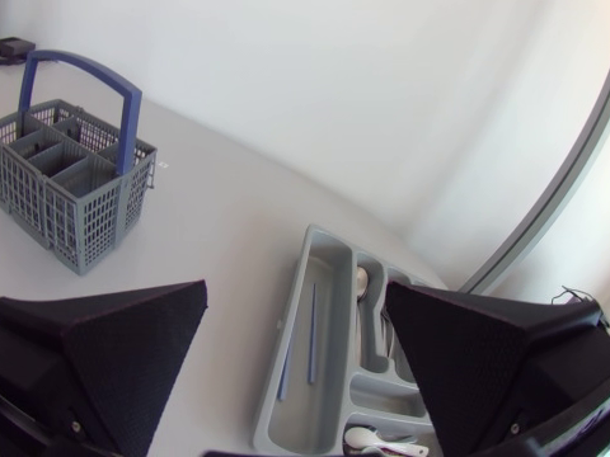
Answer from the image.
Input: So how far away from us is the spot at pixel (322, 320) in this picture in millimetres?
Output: Approximately 406 millimetres
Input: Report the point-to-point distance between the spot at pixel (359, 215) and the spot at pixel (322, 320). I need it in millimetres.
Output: Approximately 403 millimetres
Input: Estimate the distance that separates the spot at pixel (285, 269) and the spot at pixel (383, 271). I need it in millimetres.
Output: Approximately 167 millimetres
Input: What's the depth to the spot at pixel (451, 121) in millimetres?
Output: Approximately 659 millimetres
